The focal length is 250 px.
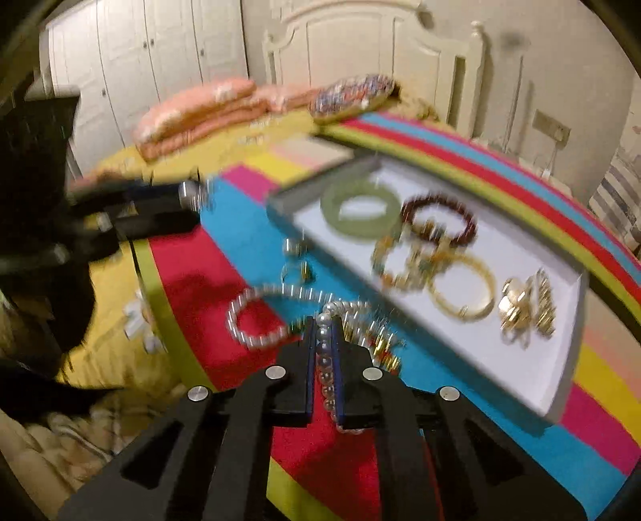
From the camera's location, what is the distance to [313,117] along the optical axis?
88.8 cm

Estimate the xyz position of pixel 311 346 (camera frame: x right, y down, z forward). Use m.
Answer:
(-0.004, 0.032, 0.094)

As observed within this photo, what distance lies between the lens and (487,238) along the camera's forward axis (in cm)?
20.7

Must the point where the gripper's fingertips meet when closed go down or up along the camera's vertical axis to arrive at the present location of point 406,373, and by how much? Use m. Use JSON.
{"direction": "down", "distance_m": 0.030}

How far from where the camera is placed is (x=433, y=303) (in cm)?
16.7

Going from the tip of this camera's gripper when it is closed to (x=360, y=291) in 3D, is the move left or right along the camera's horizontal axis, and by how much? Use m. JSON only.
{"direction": "right", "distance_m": 0.025}

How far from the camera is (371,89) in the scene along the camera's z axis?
73.3 centimetres

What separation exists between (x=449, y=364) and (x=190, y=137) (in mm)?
1231

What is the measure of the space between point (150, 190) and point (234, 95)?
1202mm

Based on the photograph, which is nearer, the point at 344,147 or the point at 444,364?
the point at 444,364

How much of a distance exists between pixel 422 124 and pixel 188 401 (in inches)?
23.36

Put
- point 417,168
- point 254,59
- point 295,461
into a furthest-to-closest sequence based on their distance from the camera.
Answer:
point 254,59 → point 417,168 → point 295,461

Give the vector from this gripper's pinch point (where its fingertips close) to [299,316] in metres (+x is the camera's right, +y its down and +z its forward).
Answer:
(-0.017, -0.001, 0.042)

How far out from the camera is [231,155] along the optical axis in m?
0.762

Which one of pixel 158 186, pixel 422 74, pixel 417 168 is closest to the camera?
pixel 158 186

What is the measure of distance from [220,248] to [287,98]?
4.096 feet

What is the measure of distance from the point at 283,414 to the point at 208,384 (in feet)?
0.344

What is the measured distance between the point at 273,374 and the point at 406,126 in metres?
0.522

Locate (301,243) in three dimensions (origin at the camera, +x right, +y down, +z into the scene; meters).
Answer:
(-0.017, -0.019, 0.204)

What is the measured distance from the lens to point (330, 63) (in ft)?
3.613

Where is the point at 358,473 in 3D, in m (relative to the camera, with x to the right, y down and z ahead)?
(0.020, 0.115, 0.100)

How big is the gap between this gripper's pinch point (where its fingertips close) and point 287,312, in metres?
0.052

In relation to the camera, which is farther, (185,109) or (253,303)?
(185,109)

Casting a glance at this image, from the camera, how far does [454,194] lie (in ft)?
0.772

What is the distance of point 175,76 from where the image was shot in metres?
1.303

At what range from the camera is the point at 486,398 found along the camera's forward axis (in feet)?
0.373

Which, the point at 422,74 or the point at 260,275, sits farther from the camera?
the point at 422,74
